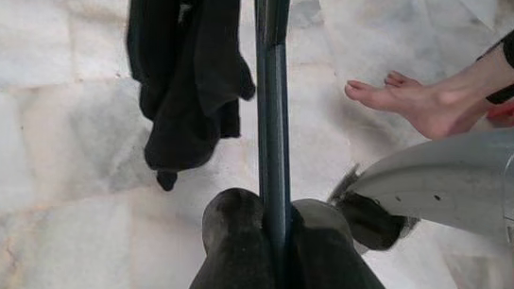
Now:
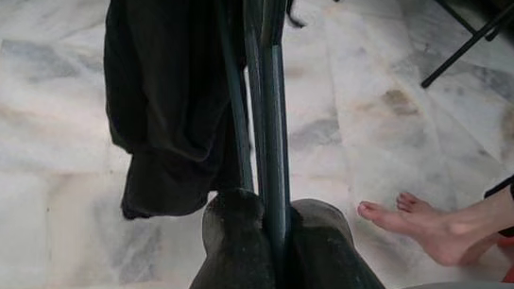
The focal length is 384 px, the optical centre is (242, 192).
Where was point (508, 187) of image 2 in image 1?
[500, 46]
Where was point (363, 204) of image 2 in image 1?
[350, 84]
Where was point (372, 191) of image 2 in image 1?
[359, 74]
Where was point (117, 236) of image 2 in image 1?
[99, 147]
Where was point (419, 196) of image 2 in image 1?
[408, 75]
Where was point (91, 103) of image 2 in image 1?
[44, 5]
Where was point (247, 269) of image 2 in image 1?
on the gripper
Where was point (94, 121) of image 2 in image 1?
[52, 25]
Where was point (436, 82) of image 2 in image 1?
out of view
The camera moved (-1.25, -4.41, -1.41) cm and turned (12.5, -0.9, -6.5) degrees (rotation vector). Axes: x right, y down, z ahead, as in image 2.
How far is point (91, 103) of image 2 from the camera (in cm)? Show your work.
Same point in image 1: (44, 5)
Lens distortion: small
Corrected for the turn = (44, 5) rotated by (-12.5, 0.9, 6.5) degrees = (83, 82)
Parallax in y = 82 - 103 = -21 px
Pixels from centre = 82 - 192 = -110 px
Depth = (focal length * move down - pixels from centre * move ahead) / parallax = (384 * (-4.41) - (-110) * (-1.41)) / (-21) = (-1693.44 - 155.1) / (-21) = -1848.54 / (-21) = 88.0 cm
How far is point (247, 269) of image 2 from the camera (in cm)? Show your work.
Same point in image 1: it moves with the camera, so can't triangulate
Depth by eye ~ 6.3 cm
